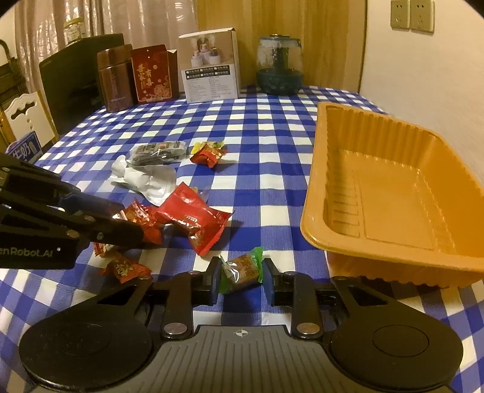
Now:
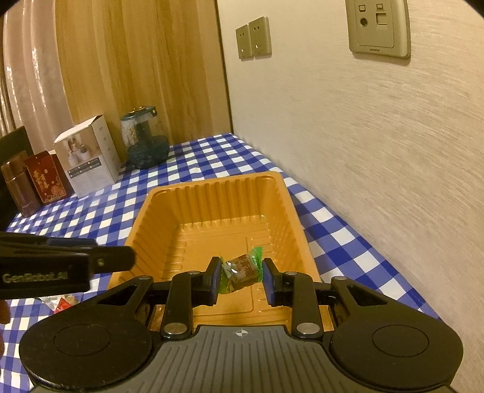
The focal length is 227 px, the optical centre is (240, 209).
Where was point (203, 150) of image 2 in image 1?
[335, 98]
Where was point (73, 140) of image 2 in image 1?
[204, 40]
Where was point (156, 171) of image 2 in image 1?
[289, 100]
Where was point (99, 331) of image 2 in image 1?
on the gripper
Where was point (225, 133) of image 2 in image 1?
[353, 92]
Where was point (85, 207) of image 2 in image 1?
[200, 111]
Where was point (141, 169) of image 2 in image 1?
[269, 94]
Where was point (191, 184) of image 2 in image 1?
[365, 112]
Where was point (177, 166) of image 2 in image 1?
[312, 102]
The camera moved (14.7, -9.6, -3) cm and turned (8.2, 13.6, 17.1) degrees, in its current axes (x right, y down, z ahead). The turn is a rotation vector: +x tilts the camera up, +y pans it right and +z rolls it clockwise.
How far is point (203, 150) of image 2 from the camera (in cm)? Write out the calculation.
In image 1: (335, 98)
Lens distortion: too large to triangulate
Estimated depth ≈ 63.8 cm
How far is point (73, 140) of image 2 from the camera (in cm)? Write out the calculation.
In image 1: (204, 40)
Lens distortion: too large to triangulate
Estimated depth ≈ 44.4 cm
